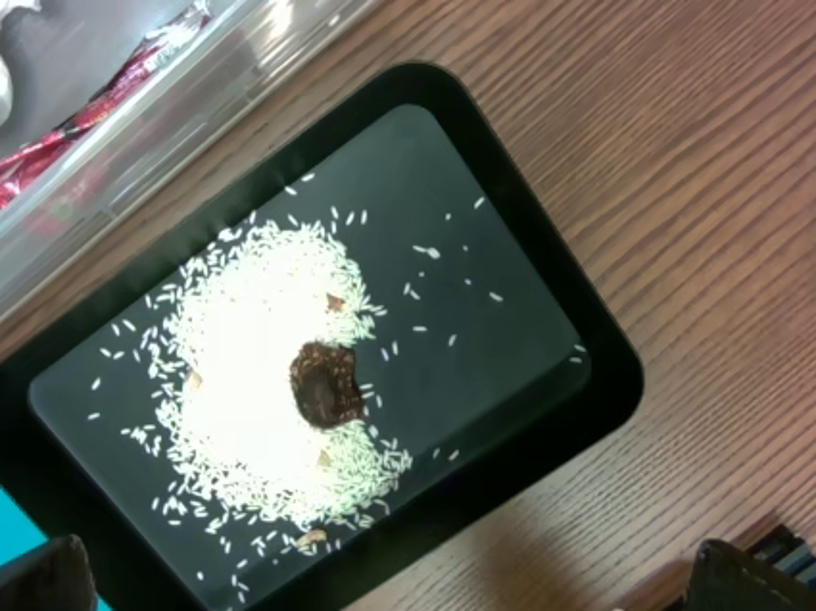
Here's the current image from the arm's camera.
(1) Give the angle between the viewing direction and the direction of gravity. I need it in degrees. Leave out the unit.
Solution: 9
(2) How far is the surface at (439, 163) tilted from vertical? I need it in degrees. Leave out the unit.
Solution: 89
